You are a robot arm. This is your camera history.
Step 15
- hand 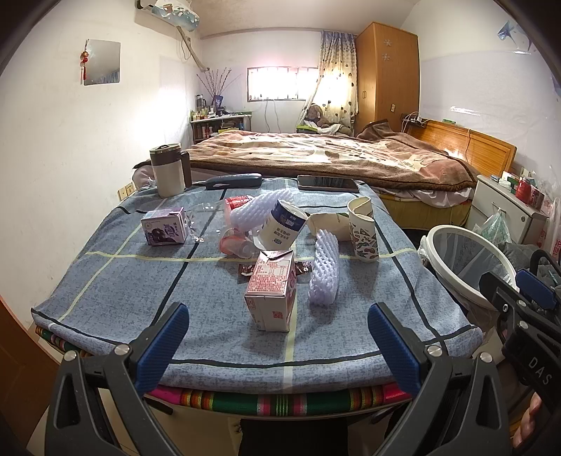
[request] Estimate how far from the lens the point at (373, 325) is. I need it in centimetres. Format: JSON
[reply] {"result_cm": 9.8}
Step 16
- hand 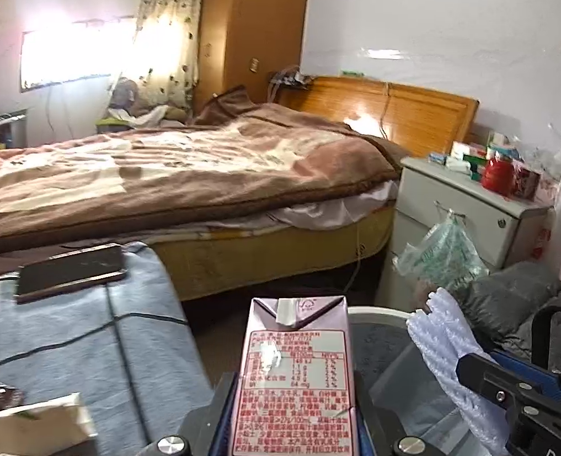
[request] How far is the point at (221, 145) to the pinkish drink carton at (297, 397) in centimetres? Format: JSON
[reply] {"result_cm": 154.0}
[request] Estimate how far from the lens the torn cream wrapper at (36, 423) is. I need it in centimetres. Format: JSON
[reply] {"result_cm": 15.4}
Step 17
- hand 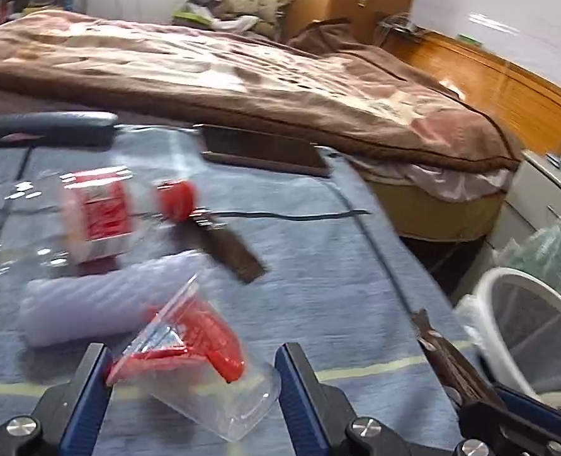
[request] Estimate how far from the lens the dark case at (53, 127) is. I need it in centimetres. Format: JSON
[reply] {"result_cm": 34.3}
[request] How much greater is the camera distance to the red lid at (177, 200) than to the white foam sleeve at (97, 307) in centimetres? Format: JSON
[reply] {"result_cm": 9.4}
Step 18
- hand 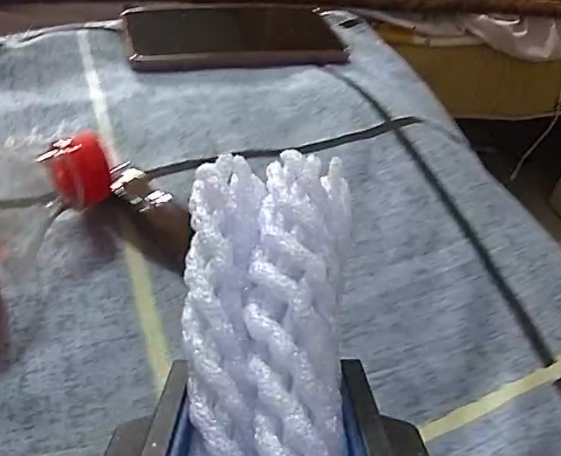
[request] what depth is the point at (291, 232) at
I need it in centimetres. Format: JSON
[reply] {"result_cm": 11.8}
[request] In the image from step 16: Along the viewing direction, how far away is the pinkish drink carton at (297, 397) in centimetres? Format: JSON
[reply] {"result_cm": 8.6}
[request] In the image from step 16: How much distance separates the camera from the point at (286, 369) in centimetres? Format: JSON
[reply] {"result_cm": 9.5}
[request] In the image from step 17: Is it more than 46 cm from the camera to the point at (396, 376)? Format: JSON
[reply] {"result": false}
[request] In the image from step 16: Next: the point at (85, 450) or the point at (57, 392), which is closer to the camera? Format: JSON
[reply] {"result": "point at (85, 450)"}
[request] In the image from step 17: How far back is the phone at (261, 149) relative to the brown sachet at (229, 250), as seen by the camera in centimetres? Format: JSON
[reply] {"result_cm": 17.3}
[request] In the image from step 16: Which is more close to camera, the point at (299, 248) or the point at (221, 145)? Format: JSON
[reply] {"result": "point at (299, 248)"}
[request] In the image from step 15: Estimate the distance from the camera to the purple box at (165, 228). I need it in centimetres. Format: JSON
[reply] {"result_cm": 31.6}
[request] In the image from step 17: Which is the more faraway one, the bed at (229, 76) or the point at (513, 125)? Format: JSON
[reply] {"result": "point at (513, 125)"}
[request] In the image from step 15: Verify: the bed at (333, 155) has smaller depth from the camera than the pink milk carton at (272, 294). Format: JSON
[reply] {"result": false}
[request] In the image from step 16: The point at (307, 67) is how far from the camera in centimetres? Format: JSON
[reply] {"result_cm": 217.3}
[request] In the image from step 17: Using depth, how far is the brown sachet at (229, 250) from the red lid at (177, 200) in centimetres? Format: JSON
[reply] {"result_cm": 5.2}
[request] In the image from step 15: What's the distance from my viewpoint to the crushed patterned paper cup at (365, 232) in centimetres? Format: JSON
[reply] {"result_cm": 26.1}
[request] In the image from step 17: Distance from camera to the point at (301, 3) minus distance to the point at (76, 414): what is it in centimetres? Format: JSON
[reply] {"result_cm": 226.4}
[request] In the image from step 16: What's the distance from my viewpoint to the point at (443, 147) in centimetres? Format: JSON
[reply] {"result_cm": 120.3}
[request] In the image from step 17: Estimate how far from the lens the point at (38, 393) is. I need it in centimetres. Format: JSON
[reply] {"result_cm": 14.9}
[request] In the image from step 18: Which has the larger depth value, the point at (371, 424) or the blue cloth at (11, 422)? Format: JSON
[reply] {"result": "blue cloth at (11, 422)"}
